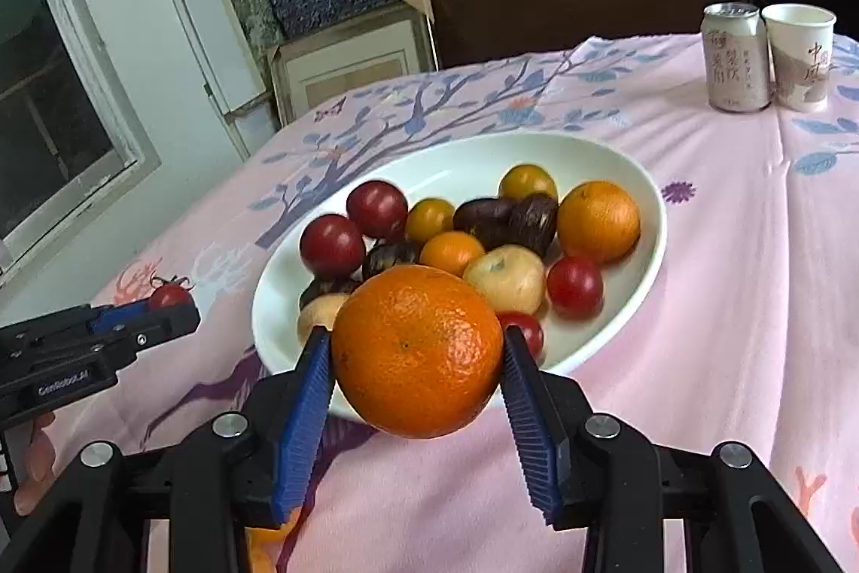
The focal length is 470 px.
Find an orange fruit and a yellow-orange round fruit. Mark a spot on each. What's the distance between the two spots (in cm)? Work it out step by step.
Orange fruit: pixel (417, 341), depth ≈ 10.9 cm
Yellow-orange round fruit: pixel (451, 253), depth ≈ 25.6 cm
Difference across the image ≈ 2.1 cm
Depth difference = 25.6 - 10.9 = 14.7 cm
Distance = sqrt(difference across the image^2 + depth difference^2) = sqrt(2.1^2 + 14.7^2) = 14.8 cm
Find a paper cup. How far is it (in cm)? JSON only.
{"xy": [790, 19], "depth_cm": 28.2}
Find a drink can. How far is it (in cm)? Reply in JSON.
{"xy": [735, 35], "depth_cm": 30.0}
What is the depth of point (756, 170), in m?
0.27
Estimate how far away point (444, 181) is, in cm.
37.2
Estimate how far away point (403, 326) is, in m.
0.11
